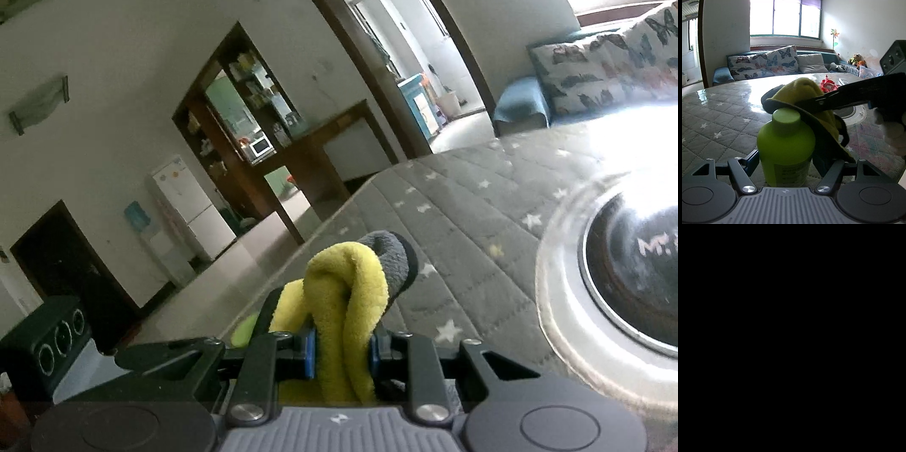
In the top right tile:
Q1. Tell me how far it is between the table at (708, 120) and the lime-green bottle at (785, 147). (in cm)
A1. Estimated: 30 cm.

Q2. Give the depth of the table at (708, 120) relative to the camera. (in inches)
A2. About 12 in from the camera.

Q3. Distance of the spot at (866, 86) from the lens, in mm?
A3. Maybe 116 mm.

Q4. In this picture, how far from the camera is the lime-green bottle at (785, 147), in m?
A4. Its depth is about 0.11 m.

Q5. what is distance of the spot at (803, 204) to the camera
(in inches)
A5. Roughly 2 in from the viewpoint.

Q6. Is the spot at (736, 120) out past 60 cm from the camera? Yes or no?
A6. no

